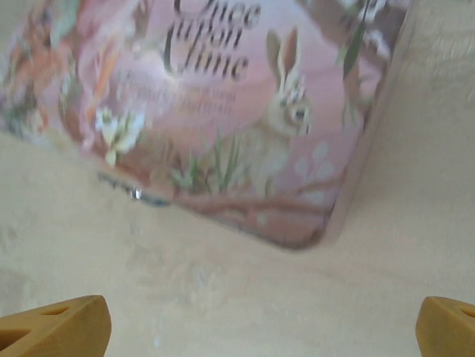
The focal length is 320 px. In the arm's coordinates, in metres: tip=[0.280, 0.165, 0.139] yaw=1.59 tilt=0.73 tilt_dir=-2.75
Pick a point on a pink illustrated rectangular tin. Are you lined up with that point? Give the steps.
Pink illustrated rectangular tin: at (232, 111)
Where the gripper would land if it went straight down: (325, 289)
Offset right in the image ≈ -0.027 m
Offset up in the image ≈ 0.087 m
Image right, in the arm's axes = (cos(yaw), sin(yaw)) = (cos(1.59), sin(1.59)) = (-0.019, 1.000)
Image up, in the arm's axes = (-sin(yaw), cos(yaw)) = (-1.000, -0.019)
Move = offset right × image right + offset up × image up = -0.027 × (-0.019, 1.000) + 0.087 × (-1.000, -0.019) = (-0.086, -0.029) m
Target = tip + move = (0.280, 0.165) + (-0.086, -0.029) = (0.194, 0.136) m
Distance to move = √((-0.086)² + (-0.029)²) = 0.091 m
Lined up (within 0.02 m)? 0.091 ≥ 0.02, so no
